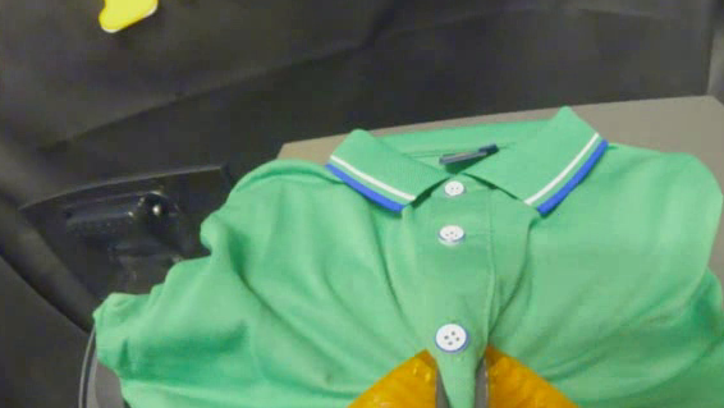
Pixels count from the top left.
**The surface at (541, 331) or the surface at (563, 100), farther from camera?**
The farther one is the surface at (563, 100).

**please estimate depth for the surface at (636, 32)**
45.4 centimeters from the camera.

**The surface at (233, 125) — depth?**
Somewhere near 62.3 centimeters.

